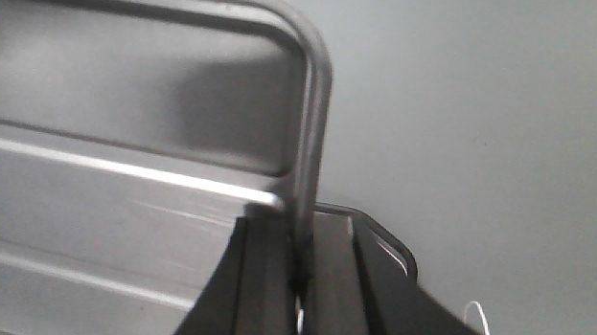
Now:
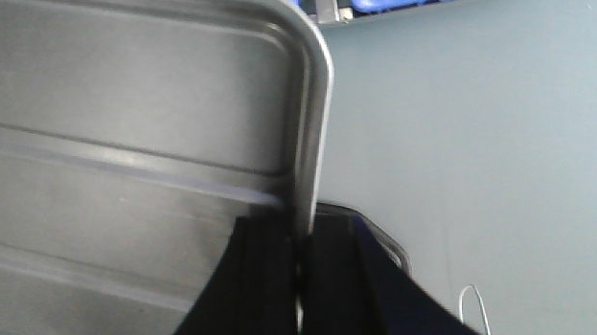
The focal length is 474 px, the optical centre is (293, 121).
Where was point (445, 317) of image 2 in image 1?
on the gripper
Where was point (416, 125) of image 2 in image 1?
[421, 127]
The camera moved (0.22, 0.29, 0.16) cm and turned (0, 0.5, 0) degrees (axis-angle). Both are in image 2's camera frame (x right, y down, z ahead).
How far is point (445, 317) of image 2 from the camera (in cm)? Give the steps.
In image 1: it moves with the camera, so can't triangulate
Depth ≈ 7.3 cm
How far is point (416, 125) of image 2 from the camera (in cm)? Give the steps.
In image 1: (421, 127)
Lens distortion: small
With the camera's turn undone = (421, 127) rotated by (0, -0.5, 0) degrees = (417, 127)
Parallax in y = 127 − 125 = 2 px, too small to triangulate
Depth ≈ 91.8 cm
